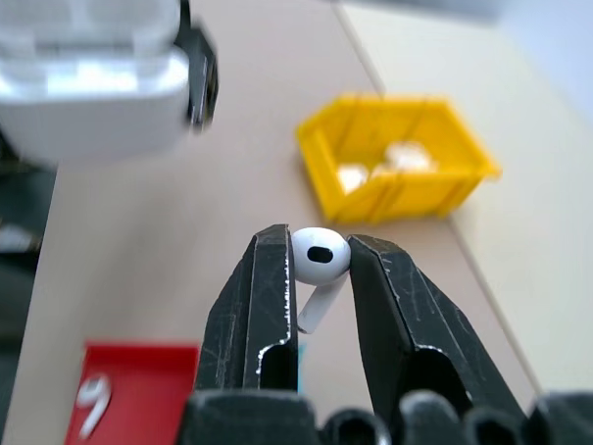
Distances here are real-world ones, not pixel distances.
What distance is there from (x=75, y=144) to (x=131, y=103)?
0.020 m

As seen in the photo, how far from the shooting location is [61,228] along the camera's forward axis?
306mm

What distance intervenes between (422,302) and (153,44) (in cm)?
9.0

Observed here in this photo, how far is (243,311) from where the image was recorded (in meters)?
0.064

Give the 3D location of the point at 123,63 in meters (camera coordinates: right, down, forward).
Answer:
(-0.044, -0.041, 0.098)

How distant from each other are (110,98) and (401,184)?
273 millimetres

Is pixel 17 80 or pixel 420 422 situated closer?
pixel 420 422

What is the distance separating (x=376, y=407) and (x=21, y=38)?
0.115 m

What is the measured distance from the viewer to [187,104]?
0.356ft

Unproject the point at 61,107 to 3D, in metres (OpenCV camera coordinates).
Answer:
(-0.057, -0.028, 0.093)

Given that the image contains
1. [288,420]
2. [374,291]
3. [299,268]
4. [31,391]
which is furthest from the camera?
[31,391]

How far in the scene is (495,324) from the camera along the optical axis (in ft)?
1.144

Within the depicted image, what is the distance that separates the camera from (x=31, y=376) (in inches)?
9.48

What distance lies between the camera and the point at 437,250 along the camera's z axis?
385 mm

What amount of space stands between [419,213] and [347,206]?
0.098 m

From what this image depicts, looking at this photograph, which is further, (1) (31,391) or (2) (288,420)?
(1) (31,391)

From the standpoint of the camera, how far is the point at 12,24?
0.092 meters

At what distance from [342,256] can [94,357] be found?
215mm

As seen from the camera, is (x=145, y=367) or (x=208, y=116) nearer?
(x=208, y=116)

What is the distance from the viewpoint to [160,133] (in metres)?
0.108

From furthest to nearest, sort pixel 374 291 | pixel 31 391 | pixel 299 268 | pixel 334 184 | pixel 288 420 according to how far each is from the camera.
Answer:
pixel 334 184
pixel 31 391
pixel 299 268
pixel 374 291
pixel 288 420

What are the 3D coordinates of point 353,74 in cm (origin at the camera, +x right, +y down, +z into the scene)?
(8.1, -21.3, 55.2)

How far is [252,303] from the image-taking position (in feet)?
0.210
